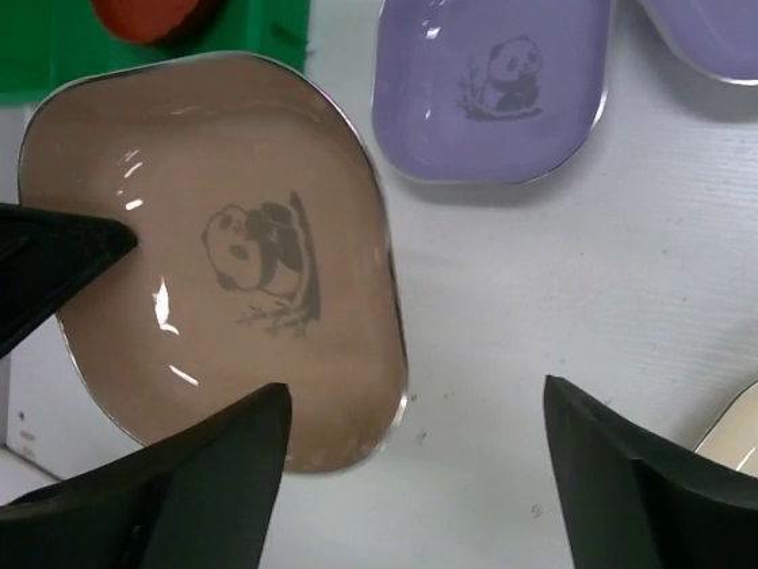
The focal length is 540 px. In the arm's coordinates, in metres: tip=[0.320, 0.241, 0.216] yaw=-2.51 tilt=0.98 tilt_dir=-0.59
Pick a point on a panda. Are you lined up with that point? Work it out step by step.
Panda: pixel (487, 81)
Going straight down, the gripper lands at: (575, 359)
Offset right in the picture: about -0.048 m
Offset up in the picture: about 0.173 m
Picture right, in the arm's axes = (cos(yaw), sin(yaw)) = (cos(-2.51), sin(-2.51)) = (-0.807, -0.590)
Picture up, in the arm's axes = (-sin(yaw), cos(yaw)) = (0.590, -0.807)
Move = offset right * picture right + offset up * picture up = -0.048 * (-0.807, -0.590) + 0.173 * (0.590, -0.807) = (0.141, -0.111) m
Goal = tip + move = (0.320, 0.241) + (0.141, -0.111) = (0.461, 0.130) m
Length of the move = sqrt(0.141^2 + (-0.111)^2) = 0.179 m
Lined up (within 0.02 m)? 0.179 >= 0.02, so no
